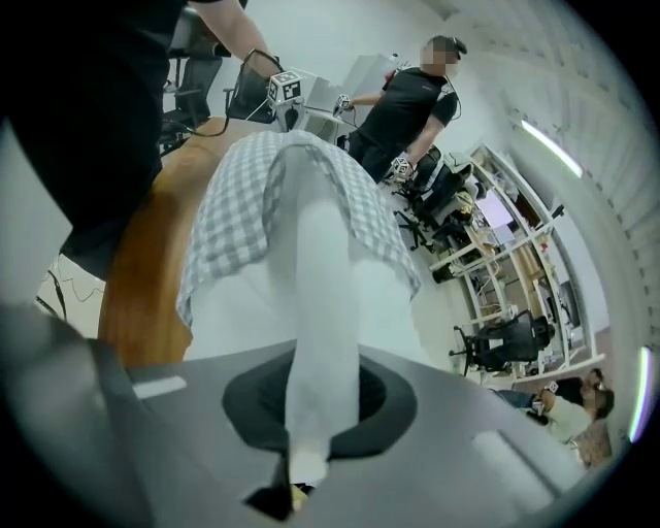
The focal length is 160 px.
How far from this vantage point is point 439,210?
4.856 ft

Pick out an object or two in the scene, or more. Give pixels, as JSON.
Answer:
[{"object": "white pillow", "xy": [254, 314]}, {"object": "pillowcase", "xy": [249, 196]}]
